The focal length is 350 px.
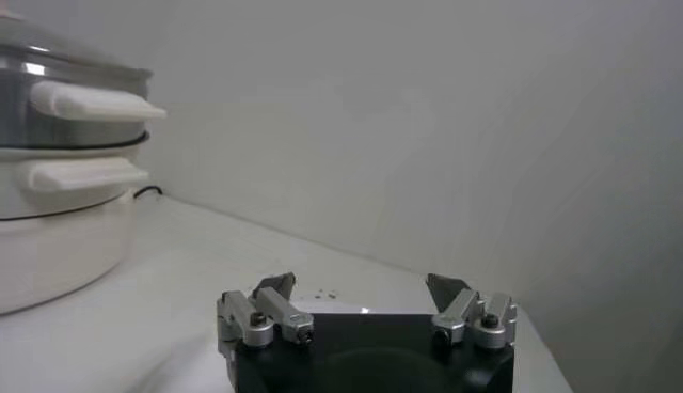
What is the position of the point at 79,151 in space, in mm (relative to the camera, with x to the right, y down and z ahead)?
(-222, -39, 288)

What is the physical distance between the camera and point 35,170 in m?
0.259

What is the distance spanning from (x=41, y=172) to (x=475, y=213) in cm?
51.4

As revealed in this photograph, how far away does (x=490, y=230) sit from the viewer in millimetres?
540

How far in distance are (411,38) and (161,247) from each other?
45.9cm

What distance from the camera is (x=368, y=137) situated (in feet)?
1.812

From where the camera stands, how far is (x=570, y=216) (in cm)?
51.0

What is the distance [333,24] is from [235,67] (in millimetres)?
180

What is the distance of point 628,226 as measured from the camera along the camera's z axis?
1.629 ft

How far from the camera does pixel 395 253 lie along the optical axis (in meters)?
0.582

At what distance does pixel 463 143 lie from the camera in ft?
1.714

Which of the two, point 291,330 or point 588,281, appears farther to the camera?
point 588,281

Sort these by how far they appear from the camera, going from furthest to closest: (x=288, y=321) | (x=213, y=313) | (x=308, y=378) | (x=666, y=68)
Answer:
(x=666, y=68), (x=213, y=313), (x=288, y=321), (x=308, y=378)

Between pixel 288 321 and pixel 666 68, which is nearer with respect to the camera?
pixel 288 321

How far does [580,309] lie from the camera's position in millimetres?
536

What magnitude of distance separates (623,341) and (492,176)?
32.5 cm

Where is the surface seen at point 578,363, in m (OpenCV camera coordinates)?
(0.374, 0.265, 0.554)
